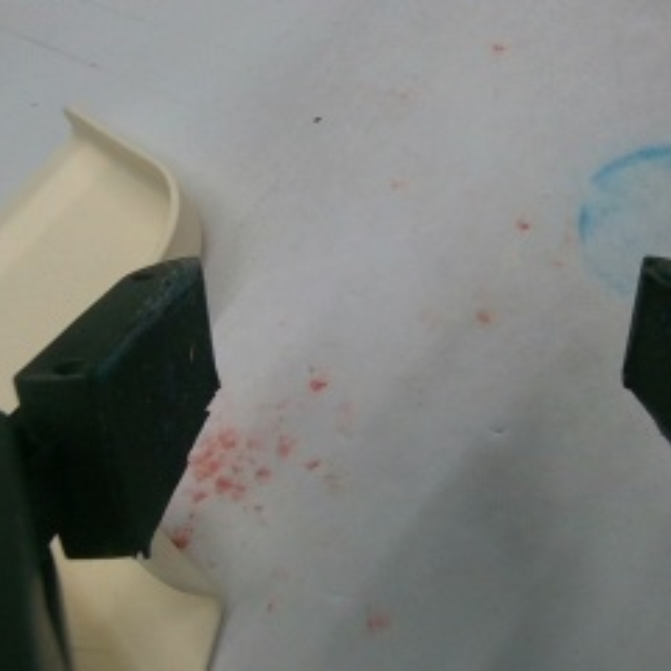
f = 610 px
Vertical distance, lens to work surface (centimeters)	13.6
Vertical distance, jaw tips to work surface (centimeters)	4.5
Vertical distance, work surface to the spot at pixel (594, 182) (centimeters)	0.0
